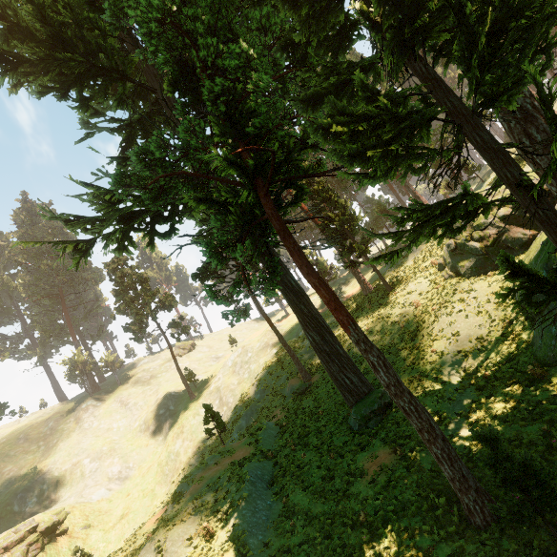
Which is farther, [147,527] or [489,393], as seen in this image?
[147,527]

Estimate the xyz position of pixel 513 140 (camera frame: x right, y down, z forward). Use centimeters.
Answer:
(1018, -595, 1316)

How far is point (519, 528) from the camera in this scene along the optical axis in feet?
29.7

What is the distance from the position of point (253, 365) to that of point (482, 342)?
98.2 ft

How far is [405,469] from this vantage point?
12999 millimetres

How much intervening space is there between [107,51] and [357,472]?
29434mm

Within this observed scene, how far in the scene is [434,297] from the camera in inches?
923

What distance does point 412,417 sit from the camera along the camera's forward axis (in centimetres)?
1036

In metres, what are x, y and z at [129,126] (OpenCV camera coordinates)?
(-13.06, -13.30, 27.03)

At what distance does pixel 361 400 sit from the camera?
18.4 meters

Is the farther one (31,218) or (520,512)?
(31,218)

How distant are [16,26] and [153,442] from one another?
146 ft

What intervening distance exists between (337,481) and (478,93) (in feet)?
56.8

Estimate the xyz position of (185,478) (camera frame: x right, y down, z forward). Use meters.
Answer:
(-6.66, 14.39, 21.86)

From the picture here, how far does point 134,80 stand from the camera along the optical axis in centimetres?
2205

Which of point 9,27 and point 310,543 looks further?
point 9,27

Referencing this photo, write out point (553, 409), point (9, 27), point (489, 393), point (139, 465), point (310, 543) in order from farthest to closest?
point (139, 465)
point (9, 27)
point (489, 393)
point (310, 543)
point (553, 409)

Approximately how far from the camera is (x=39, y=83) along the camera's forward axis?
2042 centimetres

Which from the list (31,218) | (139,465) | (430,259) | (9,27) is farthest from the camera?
(31,218)

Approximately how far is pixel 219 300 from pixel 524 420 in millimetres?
13461

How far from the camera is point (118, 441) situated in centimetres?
4450

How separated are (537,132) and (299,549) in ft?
66.0

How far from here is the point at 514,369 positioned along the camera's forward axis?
14.2 m
